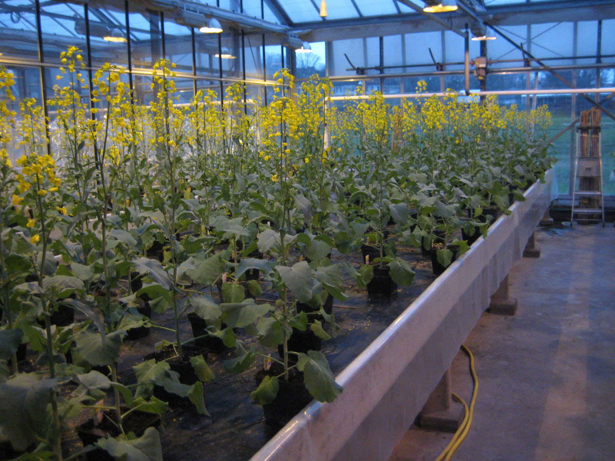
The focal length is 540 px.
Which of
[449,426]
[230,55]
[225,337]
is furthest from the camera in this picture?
[230,55]

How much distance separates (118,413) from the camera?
1705 mm

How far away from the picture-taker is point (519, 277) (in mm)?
7852

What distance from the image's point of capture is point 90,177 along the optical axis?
92.7 inches

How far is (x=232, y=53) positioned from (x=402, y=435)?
1093 centimetres

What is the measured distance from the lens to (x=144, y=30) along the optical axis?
9555mm

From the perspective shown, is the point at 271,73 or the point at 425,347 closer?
the point at 425,347

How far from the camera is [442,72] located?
525 inches

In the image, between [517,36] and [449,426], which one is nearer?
[449,426]

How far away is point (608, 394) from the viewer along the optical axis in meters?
4.44

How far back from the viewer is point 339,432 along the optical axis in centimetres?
194

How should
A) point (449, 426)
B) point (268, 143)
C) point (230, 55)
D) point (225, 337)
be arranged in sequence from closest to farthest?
point (225, 337) → point (449, 426) → point (268, 143) → point (230, 55)

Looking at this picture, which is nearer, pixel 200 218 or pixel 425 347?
pixel 425 347

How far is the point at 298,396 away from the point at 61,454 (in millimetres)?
766

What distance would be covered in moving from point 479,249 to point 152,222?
8.13 feet

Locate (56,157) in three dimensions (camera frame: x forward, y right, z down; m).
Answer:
(8.48, -3.97, -1.15)

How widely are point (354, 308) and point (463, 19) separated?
1051 cm

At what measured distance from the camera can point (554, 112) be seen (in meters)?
12.5

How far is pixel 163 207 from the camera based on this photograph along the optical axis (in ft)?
7.60

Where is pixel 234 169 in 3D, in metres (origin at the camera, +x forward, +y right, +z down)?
(4.25, -0.58, -0.48)

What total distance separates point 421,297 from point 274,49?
38.3 feet

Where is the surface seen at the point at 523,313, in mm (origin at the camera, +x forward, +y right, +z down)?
(6398, 2585, 994)

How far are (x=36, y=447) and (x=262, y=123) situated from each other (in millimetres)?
4296
